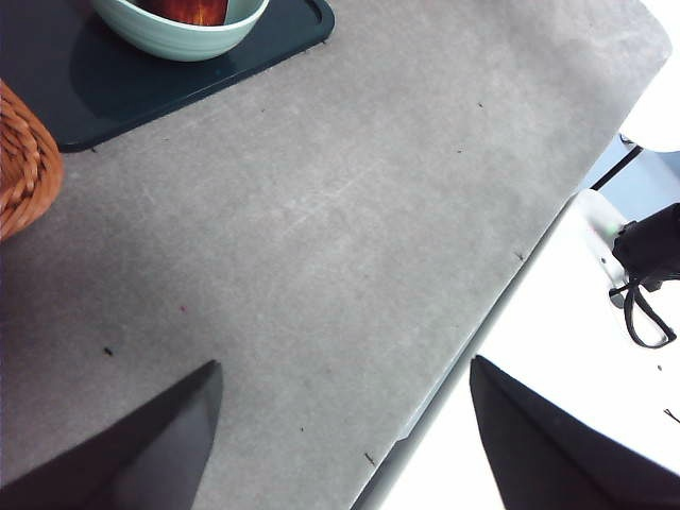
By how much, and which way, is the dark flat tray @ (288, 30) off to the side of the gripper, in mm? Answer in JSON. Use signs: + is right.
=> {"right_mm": -49}
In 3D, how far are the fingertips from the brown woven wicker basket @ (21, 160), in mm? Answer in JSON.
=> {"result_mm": 183}
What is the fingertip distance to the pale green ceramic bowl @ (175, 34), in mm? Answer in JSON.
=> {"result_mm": 250}
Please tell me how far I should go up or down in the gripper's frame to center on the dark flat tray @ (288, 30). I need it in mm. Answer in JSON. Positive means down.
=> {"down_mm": -105}
